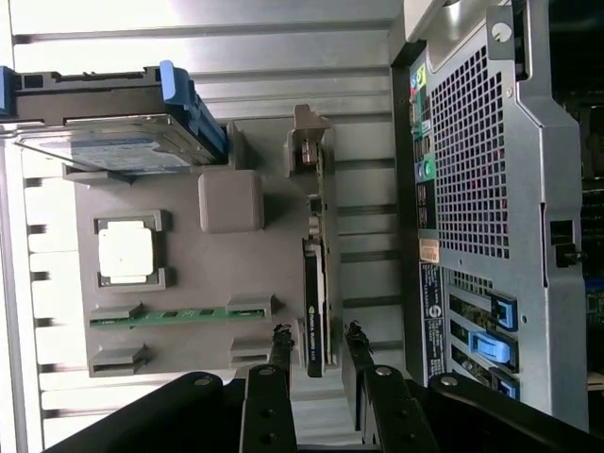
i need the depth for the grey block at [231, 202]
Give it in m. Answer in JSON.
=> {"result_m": 0.173}
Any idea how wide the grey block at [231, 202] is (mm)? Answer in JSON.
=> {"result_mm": 29}
